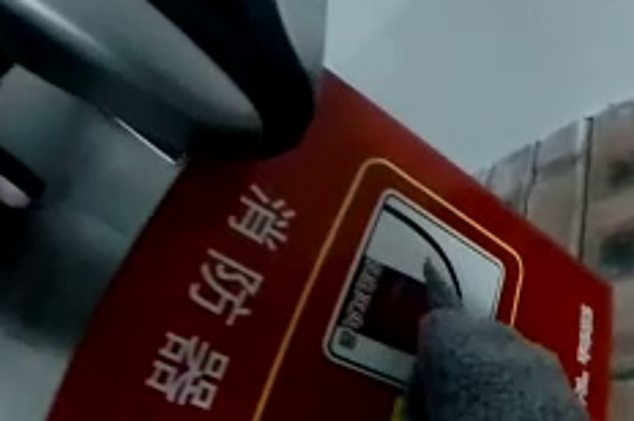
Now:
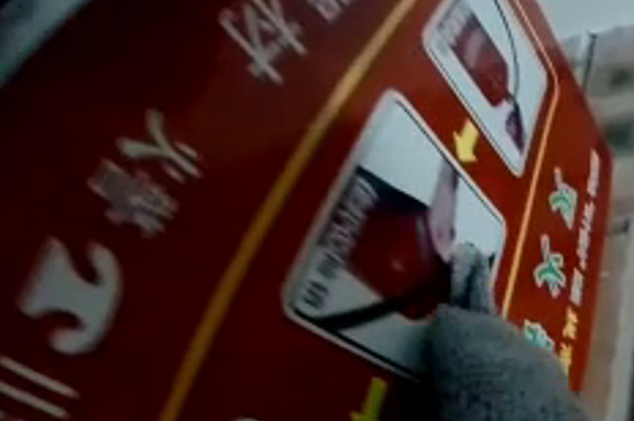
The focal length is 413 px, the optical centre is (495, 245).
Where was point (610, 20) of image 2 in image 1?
[603, 99]
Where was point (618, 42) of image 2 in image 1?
[615, 125]
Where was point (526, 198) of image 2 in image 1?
out of view
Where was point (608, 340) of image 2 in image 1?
out of view
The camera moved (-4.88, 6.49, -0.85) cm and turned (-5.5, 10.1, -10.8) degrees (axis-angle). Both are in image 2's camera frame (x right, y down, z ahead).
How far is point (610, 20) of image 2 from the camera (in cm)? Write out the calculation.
Same point in image 1: (603, 99)
Lens distortion: too large to triangulate
Estimated depth ~ 35.6 cm
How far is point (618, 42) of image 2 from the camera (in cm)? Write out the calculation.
Same point in image 1: (615, 125)
Lens distortion: too large to triangulate
Estimated depth ~ 34.3 cm
